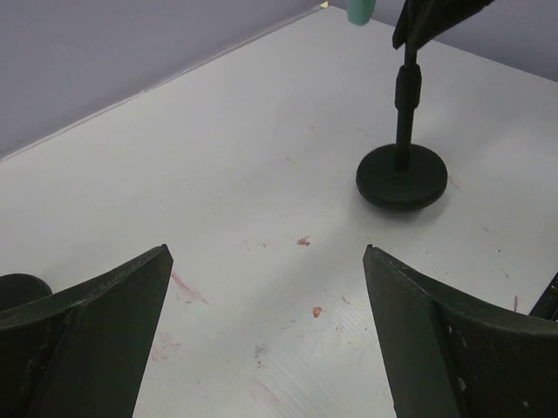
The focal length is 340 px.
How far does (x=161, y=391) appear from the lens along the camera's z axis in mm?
335

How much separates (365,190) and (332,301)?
0.15 metres

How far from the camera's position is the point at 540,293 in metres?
0.37

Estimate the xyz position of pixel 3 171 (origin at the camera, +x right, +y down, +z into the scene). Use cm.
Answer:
(-45.6, -6.8, 55.5)

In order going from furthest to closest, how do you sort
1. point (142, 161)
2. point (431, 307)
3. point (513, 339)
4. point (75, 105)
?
1. point (75, 105)
2. point (142, 161)
3. point (431, 307)
4. point (513, 339)

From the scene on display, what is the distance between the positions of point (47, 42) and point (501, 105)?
2.477 ft

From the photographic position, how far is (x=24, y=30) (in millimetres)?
511

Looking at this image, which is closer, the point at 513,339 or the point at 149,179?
the point at 513,339

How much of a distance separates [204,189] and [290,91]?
0.28 metres

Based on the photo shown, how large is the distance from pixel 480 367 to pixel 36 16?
688mm

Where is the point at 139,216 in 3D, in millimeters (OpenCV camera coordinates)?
(-198, 5, 476)

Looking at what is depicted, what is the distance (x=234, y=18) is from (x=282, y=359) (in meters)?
0.71

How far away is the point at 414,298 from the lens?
0.311 feet

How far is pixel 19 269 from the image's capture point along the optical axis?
43.4 centimetres

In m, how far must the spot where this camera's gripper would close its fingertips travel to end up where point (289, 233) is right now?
0.29

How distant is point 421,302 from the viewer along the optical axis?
9.0cm

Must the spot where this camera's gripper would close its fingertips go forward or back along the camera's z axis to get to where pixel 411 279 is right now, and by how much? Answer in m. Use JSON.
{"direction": "back", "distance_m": 0.046}

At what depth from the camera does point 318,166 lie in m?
0.51

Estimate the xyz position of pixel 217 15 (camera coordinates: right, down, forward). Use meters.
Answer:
(-0.135, -0.419, 0.716)

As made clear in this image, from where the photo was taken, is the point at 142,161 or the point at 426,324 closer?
the point at 426,324

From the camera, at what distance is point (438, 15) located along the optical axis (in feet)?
0.95

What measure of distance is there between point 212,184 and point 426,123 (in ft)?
1.19

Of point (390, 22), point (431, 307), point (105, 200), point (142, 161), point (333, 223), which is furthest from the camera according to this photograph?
point (390, 22)

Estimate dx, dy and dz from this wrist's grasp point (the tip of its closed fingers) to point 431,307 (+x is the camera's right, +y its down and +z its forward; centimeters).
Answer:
(4.4, 0.5, -6.5)

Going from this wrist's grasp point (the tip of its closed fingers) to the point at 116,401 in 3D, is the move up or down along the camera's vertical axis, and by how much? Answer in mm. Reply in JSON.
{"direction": "down", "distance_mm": 38}

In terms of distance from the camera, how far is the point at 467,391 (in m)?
0.07

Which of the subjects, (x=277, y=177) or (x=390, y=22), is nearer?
(x=277, y=177)
